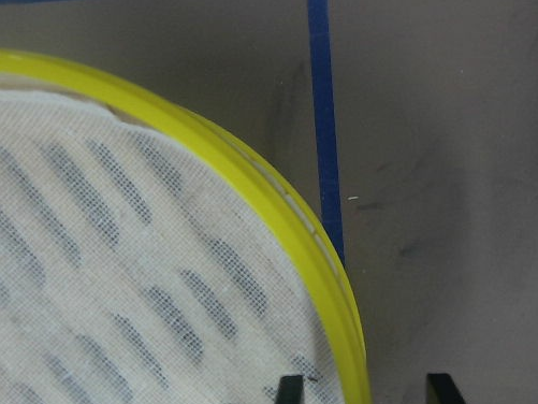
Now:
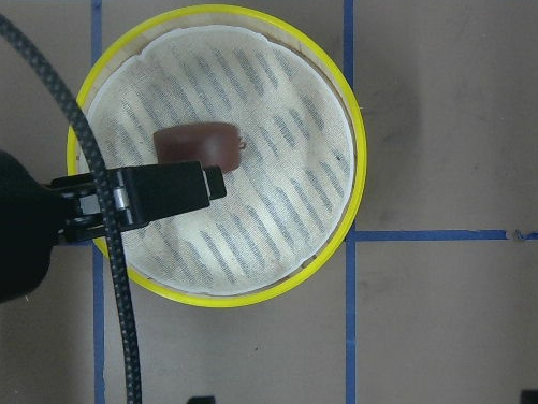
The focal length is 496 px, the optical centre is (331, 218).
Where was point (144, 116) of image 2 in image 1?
out of view
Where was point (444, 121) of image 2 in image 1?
[513, 212]
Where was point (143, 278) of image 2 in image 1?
out of view
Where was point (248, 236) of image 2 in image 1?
out of view
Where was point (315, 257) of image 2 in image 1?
out of view
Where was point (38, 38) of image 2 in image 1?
out of view
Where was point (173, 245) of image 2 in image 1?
out of view
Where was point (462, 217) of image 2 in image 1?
out of view
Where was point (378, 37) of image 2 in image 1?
[378, 57]
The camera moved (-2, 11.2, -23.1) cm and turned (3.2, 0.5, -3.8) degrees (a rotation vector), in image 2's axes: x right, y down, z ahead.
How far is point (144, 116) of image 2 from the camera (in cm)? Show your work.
Same point in image 1: out of view, so can't triangulate
Depth ≈ 40.0 cm
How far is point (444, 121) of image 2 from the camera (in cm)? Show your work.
Same point in image 1: (513, 212)
Lens distortion: small
With the camera's turn undone = (513, 212) rotated by (-3.2, -0.5, 3.8) degrees = (507, 252)
Shift in y = 252 - 121 = 131 px
Pixels from centre = 252 - 218 = 34 px
Depth = (focal length × move down - pixels from centre × move ahead) / shift = (496 × 11.2 - 34 × (-23.1)) / 131 = (5555.2 - (-785.4)) / 131 = 6340.6 / 131 = 48.4 cm
